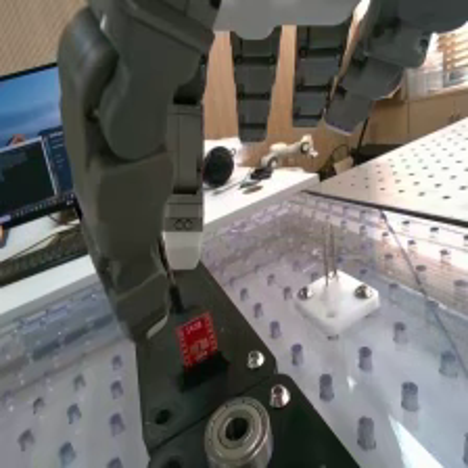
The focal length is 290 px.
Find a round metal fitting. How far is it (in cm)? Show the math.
Pixel: (239, 435)
Endpoints: (205, 432), (270, 432)
Size in the image = 270 - 205 = 65 px
Real size ~ 2.4 cm
Depth = focal length * real size / size in the image = 290 * 2.4 / 65 = 10.7 cm
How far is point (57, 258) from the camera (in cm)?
72.0
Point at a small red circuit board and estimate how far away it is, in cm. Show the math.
Pixel: (197, 337)
Endpoints: (180, 345), (216, 337)
Size in the image = sqrt((216 - 180)**2 + (345 - 337)**2) = 37 px
Real size ~ 2.0 cm
Depth = focal length * real size / size in the image = 290 * 2.0 / 37 = 15.7 cm
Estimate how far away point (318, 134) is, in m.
3.133
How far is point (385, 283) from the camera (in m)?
0.189
